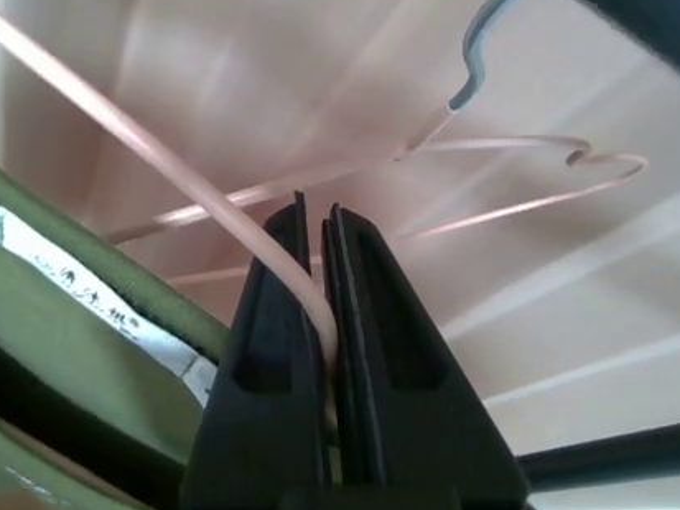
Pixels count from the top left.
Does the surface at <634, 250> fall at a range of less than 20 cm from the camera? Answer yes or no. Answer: No
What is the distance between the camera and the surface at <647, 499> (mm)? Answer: The camera is 909 mm from the surface at <647, 499>.
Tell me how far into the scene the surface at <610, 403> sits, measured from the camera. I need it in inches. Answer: Its depth is about 29.8 in.
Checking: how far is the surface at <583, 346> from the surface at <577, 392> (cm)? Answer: Best guess: 12.8 cm.
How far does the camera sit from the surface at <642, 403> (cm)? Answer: Close to 73.6 cm.
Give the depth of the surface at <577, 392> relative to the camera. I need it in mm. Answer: Roughly 754 mm from the viewpoint.
